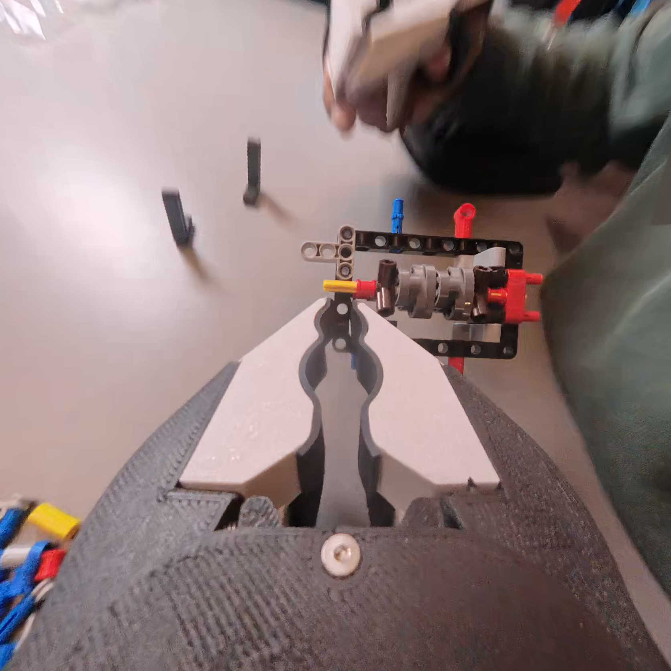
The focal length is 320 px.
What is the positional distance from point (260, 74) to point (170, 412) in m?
0.365

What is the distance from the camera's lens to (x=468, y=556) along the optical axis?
5.0cm

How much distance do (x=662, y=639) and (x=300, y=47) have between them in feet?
1.963

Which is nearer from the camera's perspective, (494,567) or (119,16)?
(494,567)

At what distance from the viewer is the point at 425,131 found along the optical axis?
32.4 centimetres

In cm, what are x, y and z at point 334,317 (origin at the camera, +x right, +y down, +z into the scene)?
(0.0, -0.8, 13.7)

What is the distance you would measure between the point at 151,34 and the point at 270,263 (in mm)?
321

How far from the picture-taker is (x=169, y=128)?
10.60 inches

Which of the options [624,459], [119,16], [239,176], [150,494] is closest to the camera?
[150,494]

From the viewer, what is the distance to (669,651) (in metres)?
0.155

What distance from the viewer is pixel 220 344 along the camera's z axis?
0.608ft

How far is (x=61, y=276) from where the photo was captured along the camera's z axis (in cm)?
18.5

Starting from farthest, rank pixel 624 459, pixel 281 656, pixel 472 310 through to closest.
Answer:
pixel 624 459
pixel 472 310
pixel 281 656

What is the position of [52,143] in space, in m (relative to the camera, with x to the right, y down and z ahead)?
(-0.199, -0.136, 0.233)

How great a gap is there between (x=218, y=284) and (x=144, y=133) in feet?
0.524

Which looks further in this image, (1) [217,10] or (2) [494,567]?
(1) [217,10]

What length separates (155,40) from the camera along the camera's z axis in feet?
1.089

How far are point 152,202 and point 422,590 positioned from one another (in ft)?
0.855

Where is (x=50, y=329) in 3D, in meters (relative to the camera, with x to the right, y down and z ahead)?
(-0.146, -0.003, 0.170)

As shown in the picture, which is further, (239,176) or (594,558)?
(239,176)

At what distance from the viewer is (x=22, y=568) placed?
0.392 feet

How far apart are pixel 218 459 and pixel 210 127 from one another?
0.307m

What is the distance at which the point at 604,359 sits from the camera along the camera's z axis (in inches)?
7.98
